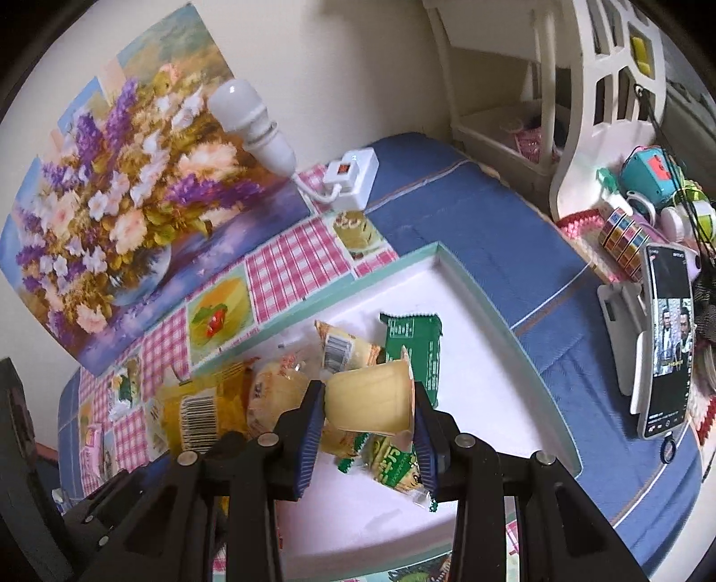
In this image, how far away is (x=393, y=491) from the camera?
181 millimetres

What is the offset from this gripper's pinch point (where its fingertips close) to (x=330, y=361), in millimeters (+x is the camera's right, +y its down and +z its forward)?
(-23, -3, 63)

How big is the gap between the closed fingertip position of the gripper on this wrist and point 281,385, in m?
0.095

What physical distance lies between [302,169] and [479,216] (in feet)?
0.993

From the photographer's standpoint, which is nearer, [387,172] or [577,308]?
[577,308]

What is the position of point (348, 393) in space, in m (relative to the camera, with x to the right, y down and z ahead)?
(-0.006, 0.033, 0.112)

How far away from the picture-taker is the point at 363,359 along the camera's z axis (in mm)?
201

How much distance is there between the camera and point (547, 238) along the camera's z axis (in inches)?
9.66

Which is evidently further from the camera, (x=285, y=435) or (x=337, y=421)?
(x=337, y=421)

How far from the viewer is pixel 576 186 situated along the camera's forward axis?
22.4 centimetres

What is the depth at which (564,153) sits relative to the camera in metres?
0.192

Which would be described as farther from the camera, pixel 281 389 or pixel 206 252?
pixel 206 252

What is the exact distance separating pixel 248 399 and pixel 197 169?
0.953 feet

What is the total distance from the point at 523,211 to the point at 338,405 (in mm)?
303

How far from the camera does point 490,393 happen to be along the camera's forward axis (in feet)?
0.643

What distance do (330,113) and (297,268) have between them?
282 millimetres

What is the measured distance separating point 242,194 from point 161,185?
12.1 cm

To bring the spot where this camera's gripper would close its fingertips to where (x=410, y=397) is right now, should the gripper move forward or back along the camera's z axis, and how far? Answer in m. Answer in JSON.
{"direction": "back", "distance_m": 0.023}

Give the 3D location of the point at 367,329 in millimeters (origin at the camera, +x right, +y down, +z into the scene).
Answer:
(4, 14, 256)

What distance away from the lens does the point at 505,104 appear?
1.325 feet

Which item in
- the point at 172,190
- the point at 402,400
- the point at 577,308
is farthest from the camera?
the point at 172,190

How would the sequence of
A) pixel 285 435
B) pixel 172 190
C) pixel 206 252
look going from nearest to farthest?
pixel 285 435, pixel 172 190, pixel 206 252

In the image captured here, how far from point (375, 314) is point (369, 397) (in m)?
0.157

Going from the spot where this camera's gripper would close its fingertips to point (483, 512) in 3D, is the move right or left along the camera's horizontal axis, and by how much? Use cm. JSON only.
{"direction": "right", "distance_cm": 2.7}

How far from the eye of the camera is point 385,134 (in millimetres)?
425

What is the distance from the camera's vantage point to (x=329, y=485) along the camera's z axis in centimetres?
19.6

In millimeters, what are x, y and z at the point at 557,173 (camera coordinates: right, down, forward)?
(218, -157, 218)
